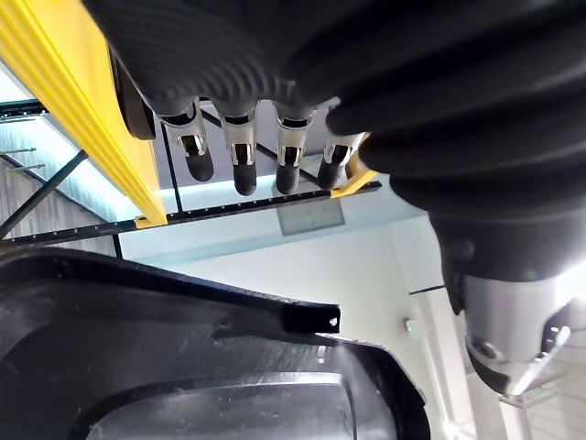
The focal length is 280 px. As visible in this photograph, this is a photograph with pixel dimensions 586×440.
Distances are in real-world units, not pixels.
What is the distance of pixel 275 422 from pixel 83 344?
0.412 feet

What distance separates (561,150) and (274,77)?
58mm

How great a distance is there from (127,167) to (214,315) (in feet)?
1.817

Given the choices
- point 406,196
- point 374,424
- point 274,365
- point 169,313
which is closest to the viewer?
point 406,196

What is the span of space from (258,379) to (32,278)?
137 millimetres

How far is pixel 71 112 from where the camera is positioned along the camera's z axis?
0.401 meters

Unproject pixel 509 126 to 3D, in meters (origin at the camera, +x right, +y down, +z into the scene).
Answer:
(0.033, -0.016, 0.043)

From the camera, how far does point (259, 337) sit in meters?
0.195

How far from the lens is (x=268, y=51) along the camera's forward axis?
58 mm

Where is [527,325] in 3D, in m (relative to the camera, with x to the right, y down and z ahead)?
(0.056, 0.023, 0.067)

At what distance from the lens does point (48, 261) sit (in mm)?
122

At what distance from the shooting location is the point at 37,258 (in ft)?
0.392

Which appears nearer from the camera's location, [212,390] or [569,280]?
[569,280]

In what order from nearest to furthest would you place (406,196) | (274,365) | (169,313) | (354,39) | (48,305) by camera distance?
(354,39) < (406,196) < (48,305) < (169,313) < (274,365)

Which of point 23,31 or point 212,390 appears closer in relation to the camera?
point 212,390

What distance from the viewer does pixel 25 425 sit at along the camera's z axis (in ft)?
0.385

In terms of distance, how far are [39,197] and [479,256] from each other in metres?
1.083

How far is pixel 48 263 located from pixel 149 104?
0.087 m

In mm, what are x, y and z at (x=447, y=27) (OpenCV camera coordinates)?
(21, -29, 39)

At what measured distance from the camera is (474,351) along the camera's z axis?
0.328ft

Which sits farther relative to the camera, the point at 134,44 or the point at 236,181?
the point at 236,181

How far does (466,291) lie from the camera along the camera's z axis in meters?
0.072

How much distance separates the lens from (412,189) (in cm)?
6.6
